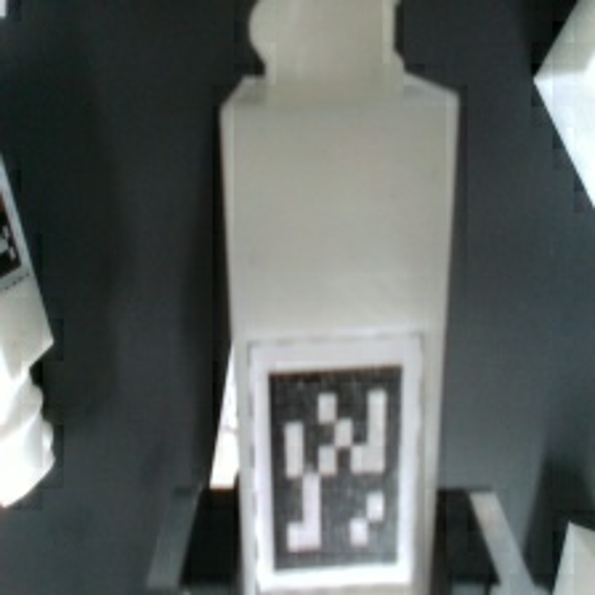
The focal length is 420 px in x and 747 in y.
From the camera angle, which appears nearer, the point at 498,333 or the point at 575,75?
the point at 575,75

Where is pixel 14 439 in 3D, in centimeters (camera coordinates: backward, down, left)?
(-16.1, 3.2, 11.0)

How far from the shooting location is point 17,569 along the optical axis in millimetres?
193

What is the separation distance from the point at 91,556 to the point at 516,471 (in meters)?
0.20

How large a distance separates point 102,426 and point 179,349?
0.130 ft

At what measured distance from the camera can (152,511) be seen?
193mm

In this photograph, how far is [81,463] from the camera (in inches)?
7.43

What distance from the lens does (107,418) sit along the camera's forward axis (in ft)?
0.61

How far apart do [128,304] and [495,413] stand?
168 mm

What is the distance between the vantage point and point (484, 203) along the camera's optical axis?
185 mm

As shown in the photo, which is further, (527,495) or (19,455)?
(527,495)

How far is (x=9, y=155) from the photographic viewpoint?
0.17 meters

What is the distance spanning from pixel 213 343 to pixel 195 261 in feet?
0.07

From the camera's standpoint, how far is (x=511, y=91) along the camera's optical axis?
180mm

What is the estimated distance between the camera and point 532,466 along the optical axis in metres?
0.20

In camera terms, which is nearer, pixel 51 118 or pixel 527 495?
pixel 51 118

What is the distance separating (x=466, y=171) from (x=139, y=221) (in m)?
0.14

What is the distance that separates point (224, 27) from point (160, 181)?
0.04 meters

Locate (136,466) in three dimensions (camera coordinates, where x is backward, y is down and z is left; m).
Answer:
(-0.190, 0.044, 0.074)

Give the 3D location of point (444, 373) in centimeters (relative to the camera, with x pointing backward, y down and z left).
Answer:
(-19.3, 2.1, -6.6)

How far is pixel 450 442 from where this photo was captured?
19.7 cm
